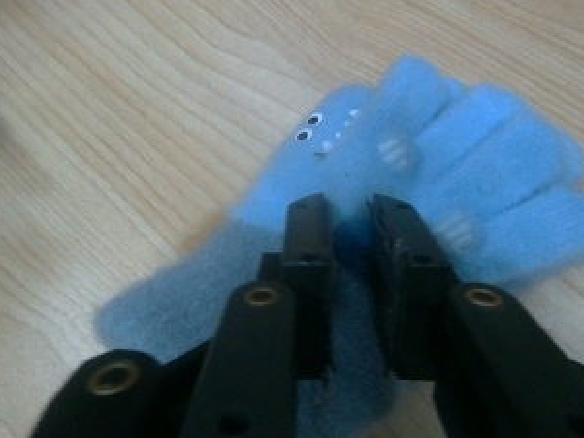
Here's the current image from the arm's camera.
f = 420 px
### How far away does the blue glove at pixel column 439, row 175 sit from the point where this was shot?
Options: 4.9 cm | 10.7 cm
10.7 cm

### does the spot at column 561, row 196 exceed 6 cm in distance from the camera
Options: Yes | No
Yes

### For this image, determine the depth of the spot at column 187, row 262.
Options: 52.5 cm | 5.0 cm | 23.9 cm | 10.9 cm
10.9 cm

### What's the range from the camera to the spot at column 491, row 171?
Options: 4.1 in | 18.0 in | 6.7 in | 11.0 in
4.1 in

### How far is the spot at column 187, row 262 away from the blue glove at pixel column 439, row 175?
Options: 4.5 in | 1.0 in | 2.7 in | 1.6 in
2.7 in

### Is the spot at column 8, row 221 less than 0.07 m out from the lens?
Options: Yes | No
No

